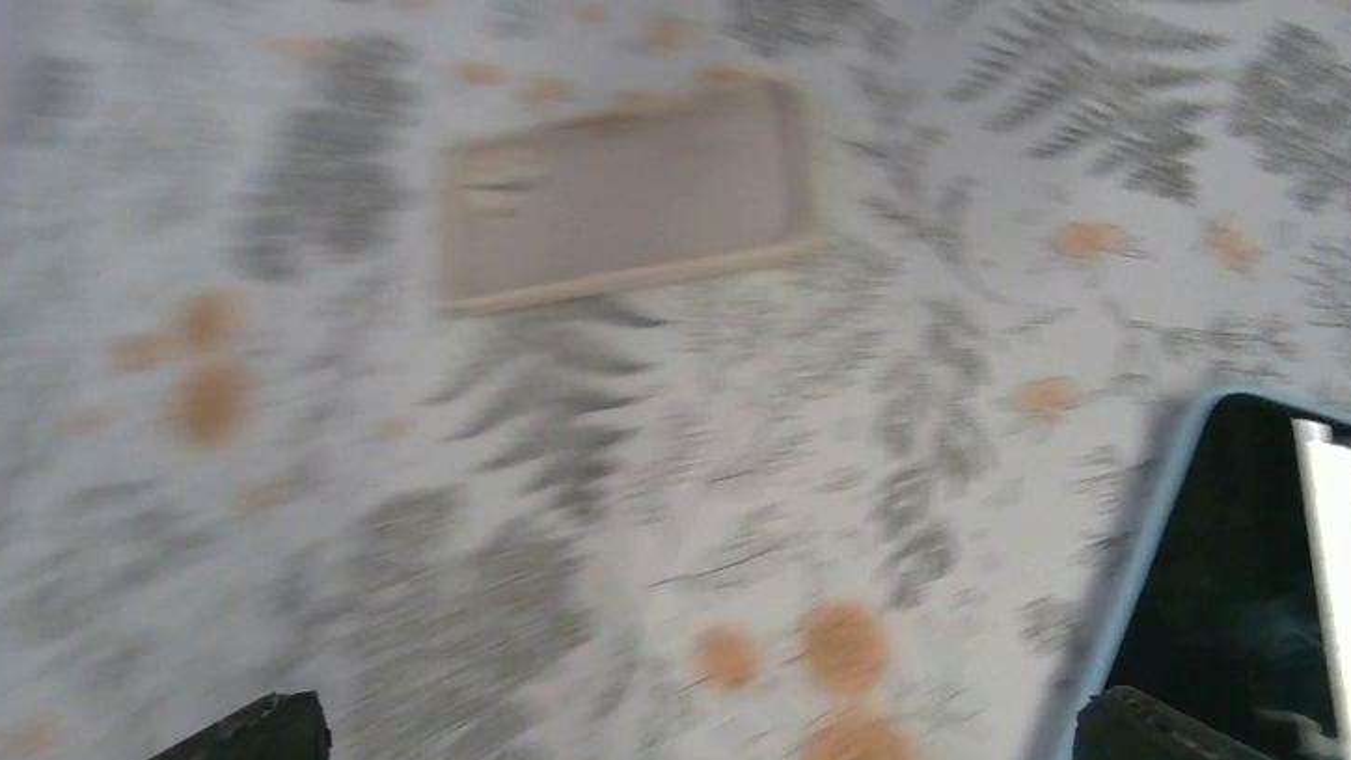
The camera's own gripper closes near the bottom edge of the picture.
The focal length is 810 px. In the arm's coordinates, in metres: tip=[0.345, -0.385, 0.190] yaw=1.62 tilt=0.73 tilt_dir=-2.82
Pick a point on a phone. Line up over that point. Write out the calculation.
Phone: at (1277, 598)
Going straight down, the gripper lands at: (832, 689)
Gap right in the image ≈ 0.130 m
Gap up in the image ≈ 0.024 m
Image right, in the arm's axes = (cos(yaw), sin(yaw)) = (cos(1.62), sin(1.62)) = (-0.049, 0.999)
Image up, in the arm's axes = (-sin(yaw), cos(yaw)) = (-0.999, -0.049)
Move = gap right × image right + gap up × image up = 0.130 × (-0.049, 0.999) + 0.024 × (-0.999, -0.049) = (-0.030, 0.129) m
New position = tip + move = (0.345, -0.385) + (-0.030, 0.129) = (0.315, -0.256) m
Distance to move = √((-0.030)² + 0.129²) = 0.132 m
Already lined up (within 0.02 m)? 0.132 ≥ 0.02, so no
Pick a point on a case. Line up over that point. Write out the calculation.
Case: at (625, 194)
Going straight down, the gripper lands at: (832, 689)
Gap right in the image ≈ -0.071 m
Gap up in the image ≈ 0.191 m
Image right, in the arm's axes = (cos(yaw), sin(yaw)) = (cos(1.62), sin(1.62)) = (-0.049, 0.999)
Image up, in the arm's axes = (-sin(yaw), cos(yaw)) = (-0.999, -0.049)
Move = gap right × image right + gap up × image up = -0.071 × (-0.049, 0.999) + 0.191 × (-0.999, -0.049) = (-0.187, -0.080) m
New position = tip + move = (0.345, -0.385) + (-0.187, -0.080) = (0.158, -0.465) m
Distance to move = √((-0.187)² + (-0.080)²) = 0.203 m
Already lined up (within 0.02 m)? 0.203 ≥ 0.02, so no
